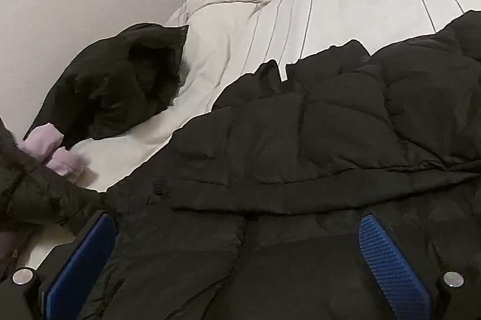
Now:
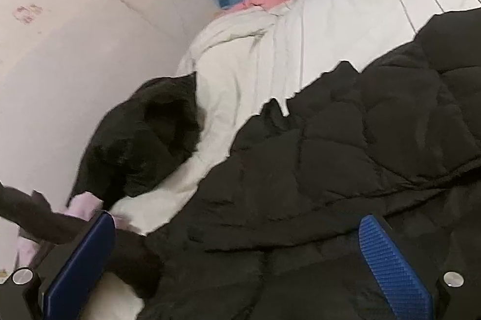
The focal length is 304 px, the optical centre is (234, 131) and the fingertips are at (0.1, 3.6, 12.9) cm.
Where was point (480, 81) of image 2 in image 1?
out of view
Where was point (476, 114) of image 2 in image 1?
out of view
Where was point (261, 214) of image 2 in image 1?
[248, 176]
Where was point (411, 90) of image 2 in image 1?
[448, 69]
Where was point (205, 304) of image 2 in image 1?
[167, 269]
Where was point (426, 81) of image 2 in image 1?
[465, 62]
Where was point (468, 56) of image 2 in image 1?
out of view
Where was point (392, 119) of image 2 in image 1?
[424, 94]
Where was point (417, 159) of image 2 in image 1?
[453, 137]
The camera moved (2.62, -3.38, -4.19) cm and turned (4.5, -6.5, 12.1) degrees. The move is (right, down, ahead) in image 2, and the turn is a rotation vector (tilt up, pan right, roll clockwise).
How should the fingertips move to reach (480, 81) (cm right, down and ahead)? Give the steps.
In image 1: out of view, so can't triangulate
Depth by eye ≈ 14.0 cm
Right of the camera ≈ 15.2 cm
Down from the camera ≈ -3.1 cm
From the fingertips = (right, down, depth) - fingertips = (15.2, -3.1, 14.0) - (0.1, 3.6, 12.9) = (15.1, -6.7, 1.1) cm
Between the fingers? no
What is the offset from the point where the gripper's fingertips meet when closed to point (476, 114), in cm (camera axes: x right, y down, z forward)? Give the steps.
In image 1: out of view, so can't triangulate
Depth by eye ≈ 13.4 cm
Right of the camera ≈ 14.0 cm
Down from the camera ≈ -1.0 cm
From the fingertips = (right, down, depth) - fingertips = (14.0, -1.0, 13.4) - (0.1, 3.6, 12.9) = (13.9, -4.6, 0.5) cm
Between the fingers? no
